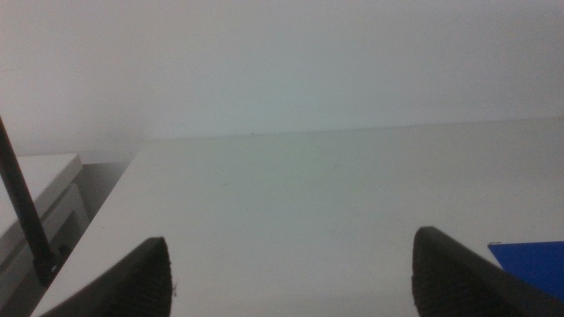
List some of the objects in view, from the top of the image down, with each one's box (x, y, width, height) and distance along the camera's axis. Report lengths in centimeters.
black pole: [0, 117, 61, 168], 43.7 cm
blue flat board: [488, 241, 76, 60], 35.1 cm

